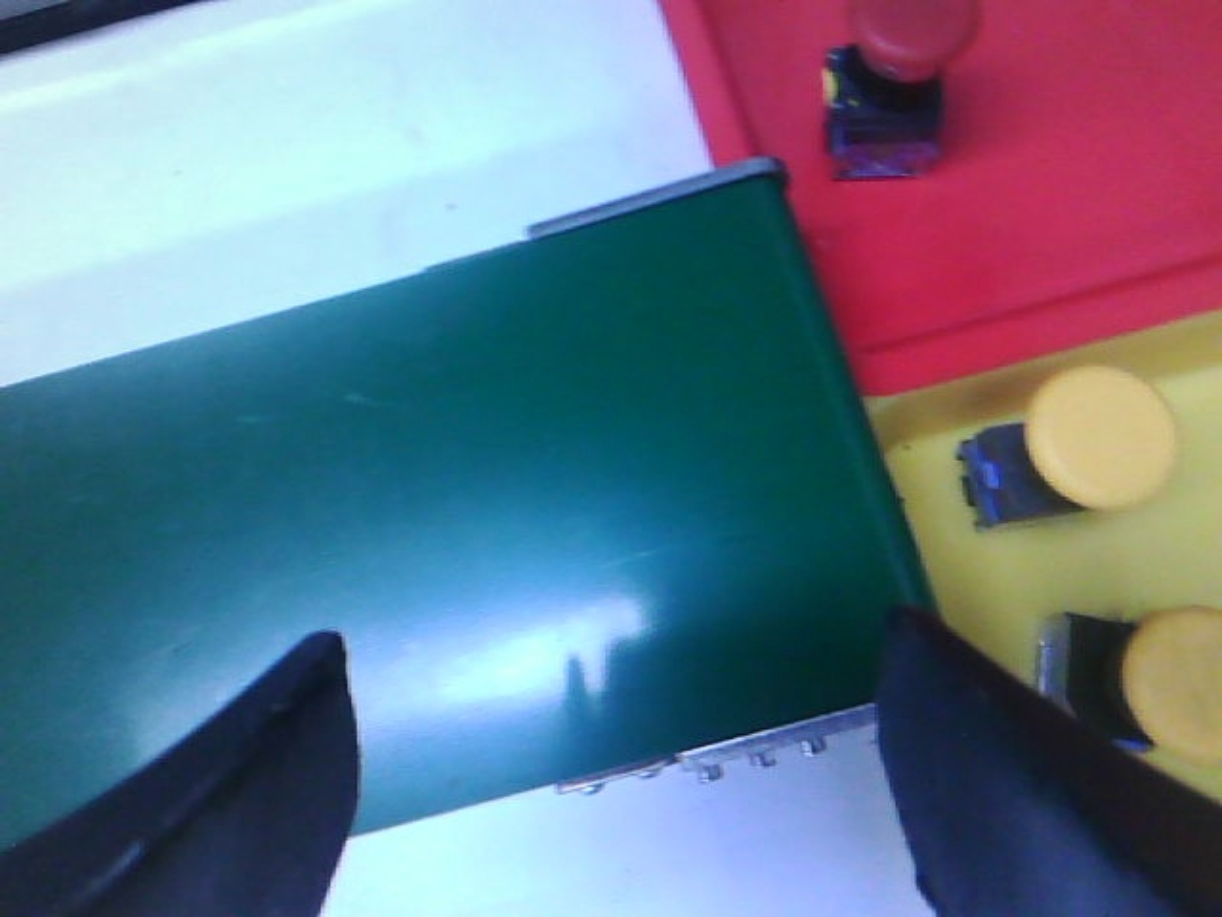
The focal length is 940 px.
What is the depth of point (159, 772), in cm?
8.2
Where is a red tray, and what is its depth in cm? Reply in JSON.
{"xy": [1062, 228], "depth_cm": 33.7}
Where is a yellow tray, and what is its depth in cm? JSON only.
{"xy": [1142, 558], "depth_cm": 31.2}
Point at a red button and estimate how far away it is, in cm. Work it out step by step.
Position in the image: (909, 39)
Edge pixels: (858, 41), (969, 41)
Apparent size = 969 - 858 = 111 px
True size: about 3.1 cm
Depth = focal length * true size / apparent size = 940 * 3.1 / 111 = 26.3 cm
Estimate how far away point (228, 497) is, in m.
0.265
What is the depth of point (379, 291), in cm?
27.5
